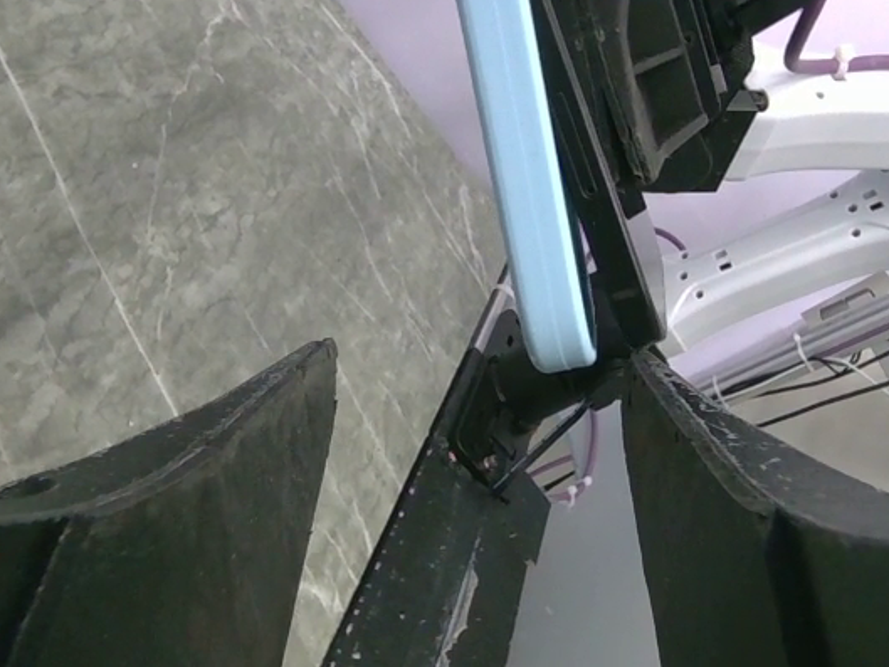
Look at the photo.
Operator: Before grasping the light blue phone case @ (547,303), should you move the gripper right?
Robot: yep
